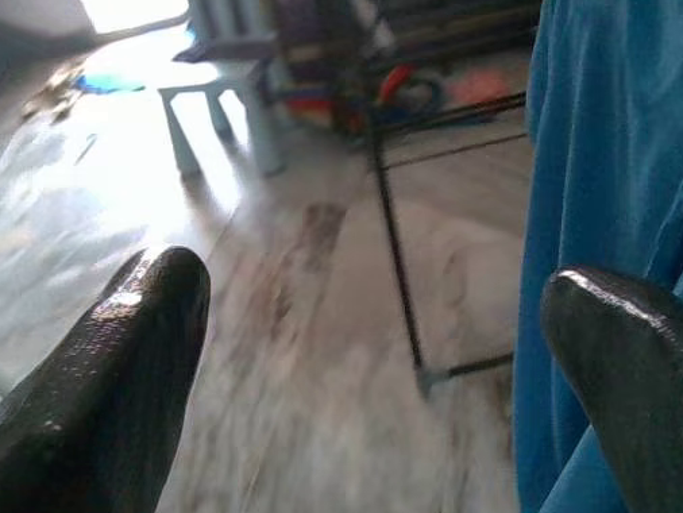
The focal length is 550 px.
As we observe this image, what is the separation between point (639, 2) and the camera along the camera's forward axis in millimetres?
299

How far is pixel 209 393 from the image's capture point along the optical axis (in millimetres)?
976

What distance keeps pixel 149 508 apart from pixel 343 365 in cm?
90.7

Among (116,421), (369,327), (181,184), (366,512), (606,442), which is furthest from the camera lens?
(181,184)

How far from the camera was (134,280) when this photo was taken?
0.082 meters

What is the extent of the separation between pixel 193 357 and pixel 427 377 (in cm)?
82.1

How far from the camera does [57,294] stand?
1244 millimetres

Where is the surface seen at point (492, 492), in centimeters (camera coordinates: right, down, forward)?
(21.6, 33.8, 78.2)

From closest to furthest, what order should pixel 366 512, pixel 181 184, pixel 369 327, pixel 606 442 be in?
pixel 606 442, pixel 366 512, pixel 369 327, pixel 181 184

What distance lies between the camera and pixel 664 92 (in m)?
0.284

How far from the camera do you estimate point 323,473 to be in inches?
33.18

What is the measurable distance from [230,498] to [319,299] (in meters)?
0.400

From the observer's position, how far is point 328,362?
979mm

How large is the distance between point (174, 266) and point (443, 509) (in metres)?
0.795

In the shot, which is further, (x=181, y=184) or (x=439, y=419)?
(x=181, y=184)

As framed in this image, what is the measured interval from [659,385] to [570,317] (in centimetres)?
2.5

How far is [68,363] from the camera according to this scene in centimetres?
6.4

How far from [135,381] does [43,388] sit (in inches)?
0.41

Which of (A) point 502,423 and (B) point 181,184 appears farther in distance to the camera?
(B) point 181,184

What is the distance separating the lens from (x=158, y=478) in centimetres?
7.8

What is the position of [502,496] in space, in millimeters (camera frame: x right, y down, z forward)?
(230, 342, 777)

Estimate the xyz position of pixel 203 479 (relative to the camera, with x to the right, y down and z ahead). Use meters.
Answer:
(-0.219, 0.353, 0.868)

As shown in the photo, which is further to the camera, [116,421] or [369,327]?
[369,327]
